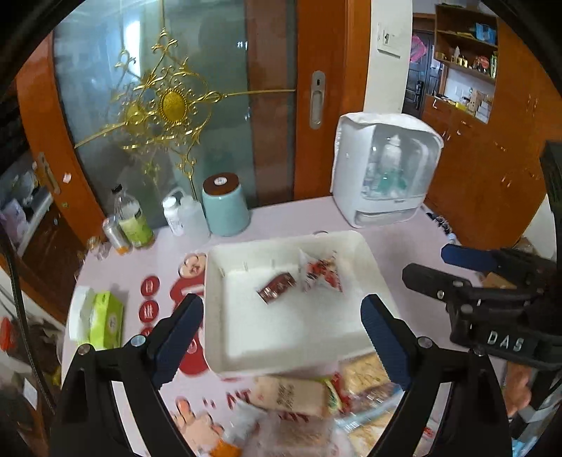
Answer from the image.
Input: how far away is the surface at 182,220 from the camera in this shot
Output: 47.6 centimeters from the camera.
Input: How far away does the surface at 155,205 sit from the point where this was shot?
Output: Estimated at 56.5 centimeters.
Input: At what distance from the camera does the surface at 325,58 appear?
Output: I'd estimate 37.9 centimeters.
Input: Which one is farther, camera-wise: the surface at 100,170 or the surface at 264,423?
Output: I think the surface at 100,170.
